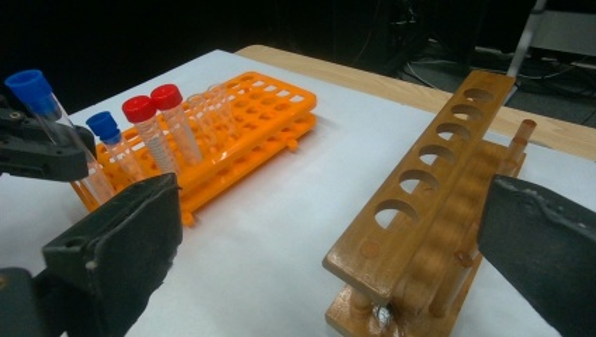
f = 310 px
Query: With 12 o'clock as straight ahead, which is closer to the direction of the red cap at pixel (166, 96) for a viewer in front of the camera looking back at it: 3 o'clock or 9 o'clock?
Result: 3 o'clock
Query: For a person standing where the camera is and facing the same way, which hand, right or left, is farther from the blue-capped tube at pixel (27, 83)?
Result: right
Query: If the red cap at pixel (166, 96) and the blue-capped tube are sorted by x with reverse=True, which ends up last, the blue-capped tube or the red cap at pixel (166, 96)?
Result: the blue-capped tube
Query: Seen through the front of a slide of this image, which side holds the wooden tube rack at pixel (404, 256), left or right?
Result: right
